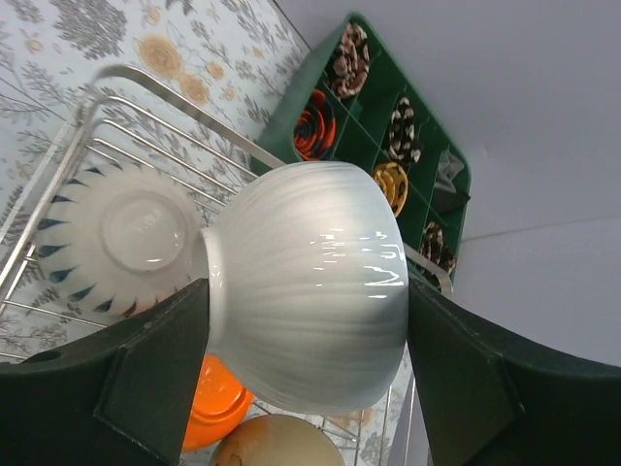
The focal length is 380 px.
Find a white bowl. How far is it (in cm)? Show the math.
Position in the image: (119, 228)
Endpoints: (105, 311), (129, 164)
Size in the image = √((129 − 105)² + (311 − 164)²) = 149 px
True size ≈ 9.9 cm
Depth = focal length × true size ÷ size in the image = 380 × 9.9 ÷ 149 = 25.2 cm
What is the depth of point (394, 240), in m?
0.14
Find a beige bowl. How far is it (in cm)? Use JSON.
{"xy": [275, 439], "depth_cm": 27.4}
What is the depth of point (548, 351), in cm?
7.8
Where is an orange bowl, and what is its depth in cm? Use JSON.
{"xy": [223, 402], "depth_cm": 26.4}
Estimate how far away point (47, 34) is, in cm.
29.6
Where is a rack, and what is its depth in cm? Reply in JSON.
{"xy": [93, 146], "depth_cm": 30.7}
